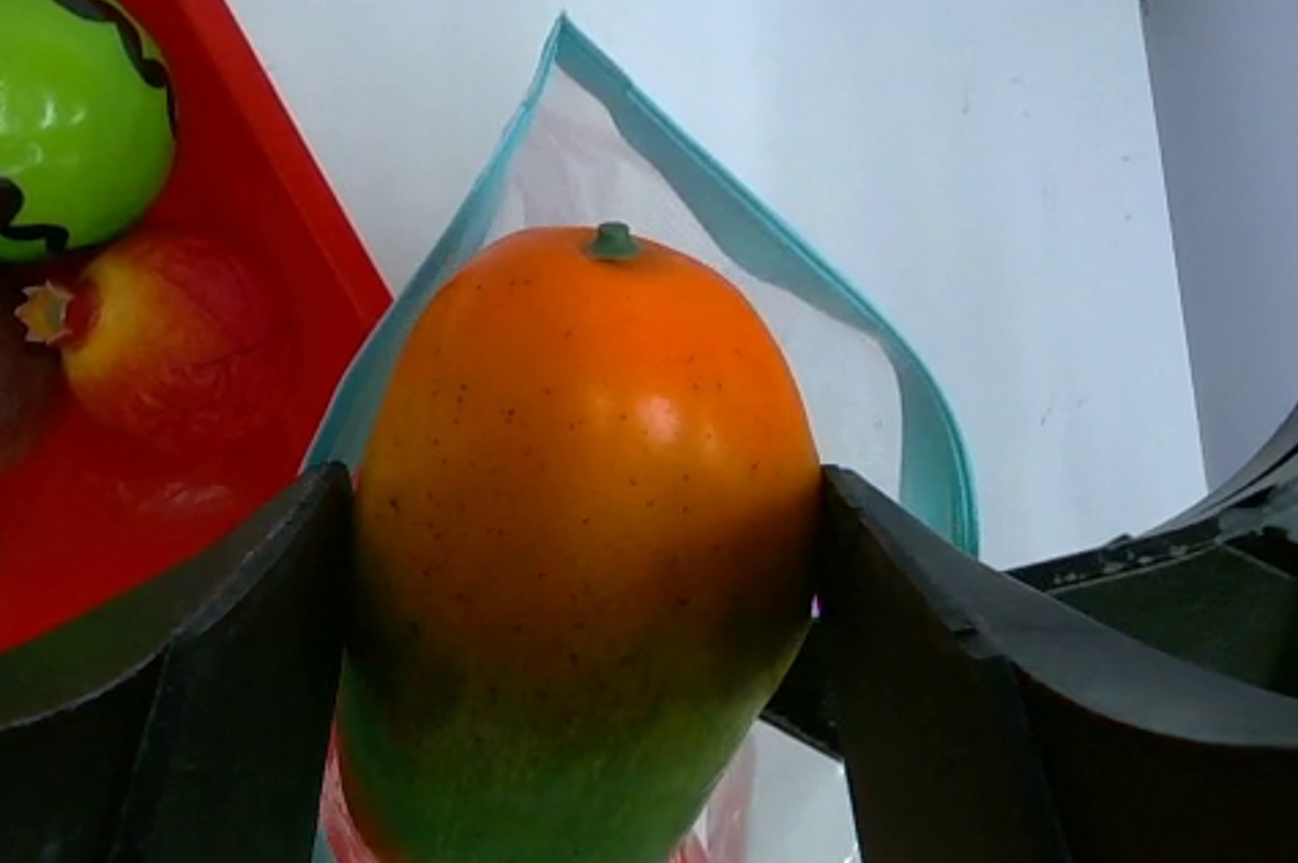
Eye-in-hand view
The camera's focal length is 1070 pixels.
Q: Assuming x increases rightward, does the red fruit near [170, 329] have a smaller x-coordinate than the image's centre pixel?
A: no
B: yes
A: B
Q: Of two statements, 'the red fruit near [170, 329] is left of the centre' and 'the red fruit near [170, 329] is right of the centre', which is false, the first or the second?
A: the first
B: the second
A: B
